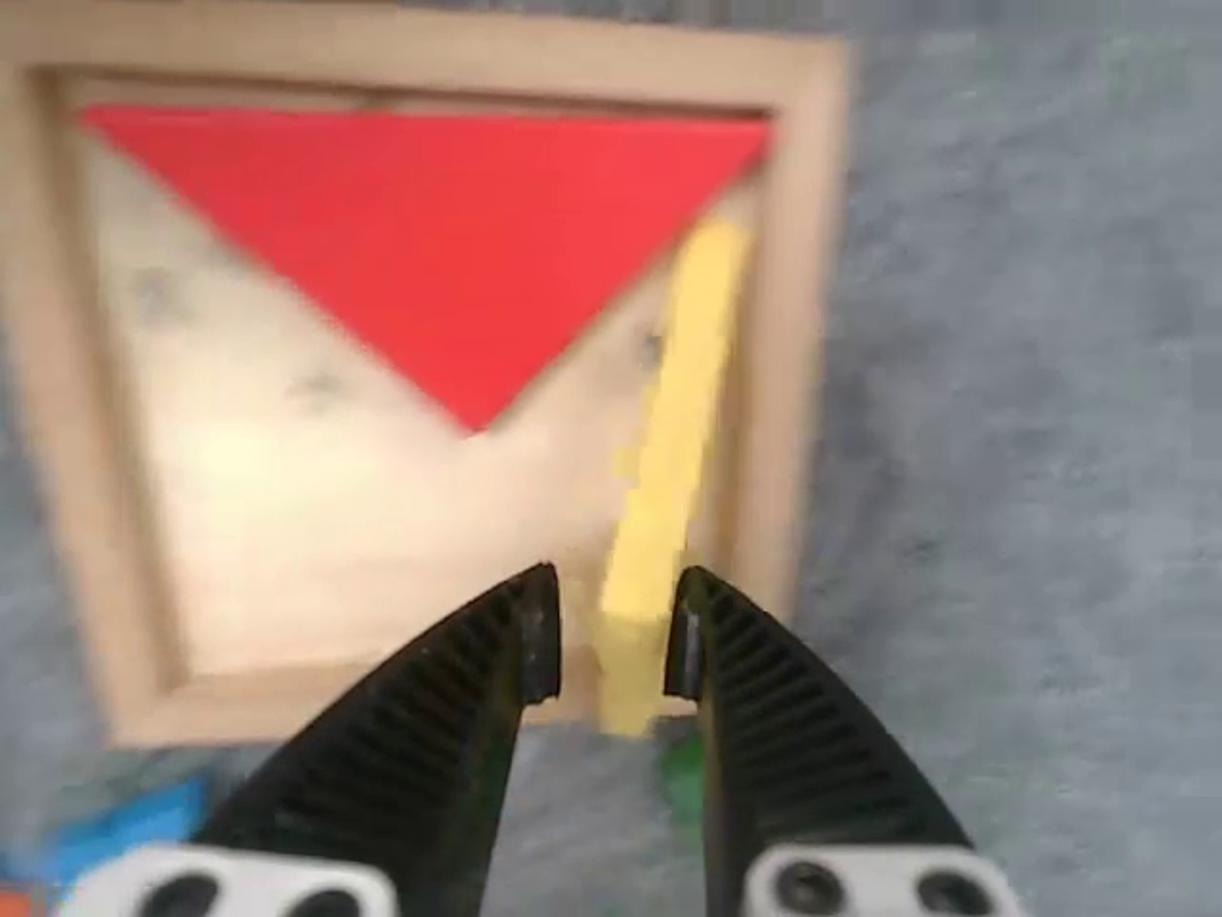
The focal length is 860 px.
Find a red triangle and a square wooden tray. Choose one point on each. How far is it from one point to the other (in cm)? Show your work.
Red triangle: at (442, 220), depth ~ 14.5 cm
Square wooden tray: at (806, 287), depth ~ 16.0 cm
Offset in the image plane ~ 6.5 cm
Depth offset = 16.0 - 14.5 = 1.5 cm
Total distance = sqrt(offset in the image plane**2 + depth offset**2) = sqrt(6.5**2 + 1.5**2) = 6.7 cm
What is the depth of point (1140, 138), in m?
0.174
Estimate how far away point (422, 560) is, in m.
0.173
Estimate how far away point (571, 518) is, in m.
0.178
